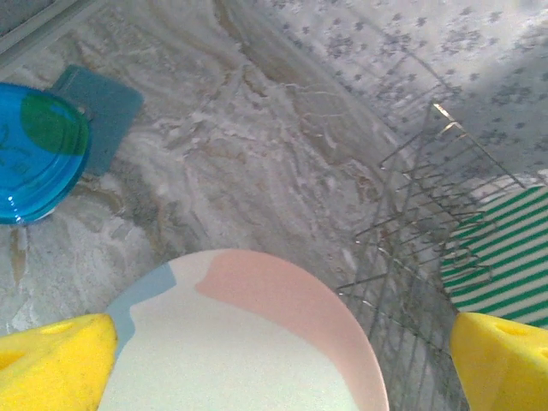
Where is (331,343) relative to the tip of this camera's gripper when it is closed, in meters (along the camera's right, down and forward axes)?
(0.041, 0.074, 0.171)

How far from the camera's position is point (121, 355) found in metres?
0.275

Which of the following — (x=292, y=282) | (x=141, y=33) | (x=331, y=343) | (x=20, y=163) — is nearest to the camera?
(x=20, y=163)

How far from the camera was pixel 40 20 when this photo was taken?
36.3 cm

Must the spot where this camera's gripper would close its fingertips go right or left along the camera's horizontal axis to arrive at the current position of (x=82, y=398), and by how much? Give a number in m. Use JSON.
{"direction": "left", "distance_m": 0.048}

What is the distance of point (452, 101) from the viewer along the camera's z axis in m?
0.535

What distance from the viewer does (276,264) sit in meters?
0.291

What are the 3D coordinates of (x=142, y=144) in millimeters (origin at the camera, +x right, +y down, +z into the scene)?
(-150, -68, 369)

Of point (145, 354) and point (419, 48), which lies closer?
point (145, 354)

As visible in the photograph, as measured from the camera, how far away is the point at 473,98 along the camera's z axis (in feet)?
1.699

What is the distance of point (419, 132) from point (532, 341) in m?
0.597

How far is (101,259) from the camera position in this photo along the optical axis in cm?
31.8

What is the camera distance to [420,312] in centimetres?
50.2

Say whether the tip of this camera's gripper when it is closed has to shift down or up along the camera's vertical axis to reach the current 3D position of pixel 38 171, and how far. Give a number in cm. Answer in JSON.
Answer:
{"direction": "up", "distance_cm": 5.9}

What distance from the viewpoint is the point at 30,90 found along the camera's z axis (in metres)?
0.228

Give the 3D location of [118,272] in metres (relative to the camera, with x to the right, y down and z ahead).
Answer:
(-0.154, 0.064, 0.322)

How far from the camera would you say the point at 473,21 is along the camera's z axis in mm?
437

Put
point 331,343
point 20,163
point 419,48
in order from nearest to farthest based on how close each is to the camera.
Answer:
point 20,163
point 331,343
point 419,48

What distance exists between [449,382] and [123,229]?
497 mm

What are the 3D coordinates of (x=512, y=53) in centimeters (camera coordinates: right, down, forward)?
(31.6, -20.6, 44.9)

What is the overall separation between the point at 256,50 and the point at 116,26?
7.40 inches

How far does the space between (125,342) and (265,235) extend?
7.46 inches

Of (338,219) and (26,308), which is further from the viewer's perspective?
(338,219)

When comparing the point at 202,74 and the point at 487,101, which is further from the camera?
the point at 487,101

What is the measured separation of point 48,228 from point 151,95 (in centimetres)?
18.4

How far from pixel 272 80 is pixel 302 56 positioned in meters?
0.088

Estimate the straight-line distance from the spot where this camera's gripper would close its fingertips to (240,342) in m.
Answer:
0.199
